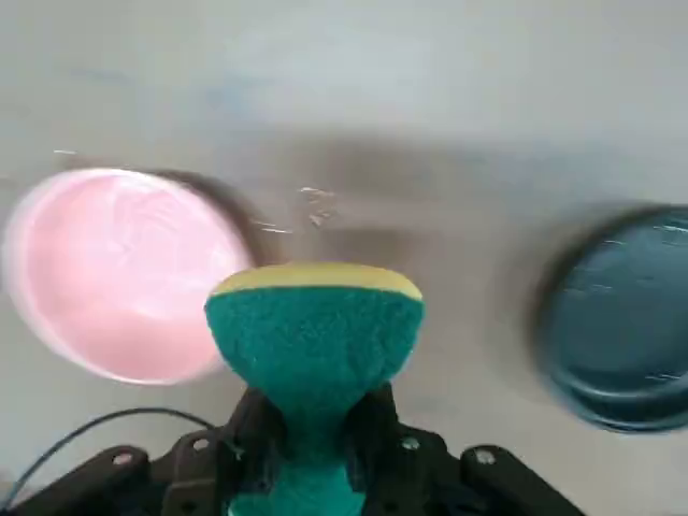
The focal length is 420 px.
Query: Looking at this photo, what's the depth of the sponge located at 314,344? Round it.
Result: approx. 0.12m
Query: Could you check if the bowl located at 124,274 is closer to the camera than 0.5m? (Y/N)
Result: Y
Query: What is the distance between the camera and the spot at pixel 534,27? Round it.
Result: approx. 0.23m
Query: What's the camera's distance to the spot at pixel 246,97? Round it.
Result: approx. 0.25m
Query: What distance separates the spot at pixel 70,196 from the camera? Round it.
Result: approx. 0.24m
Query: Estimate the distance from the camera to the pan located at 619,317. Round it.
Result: approx. 0.29m
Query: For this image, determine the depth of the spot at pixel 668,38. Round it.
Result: approx. 0.23m
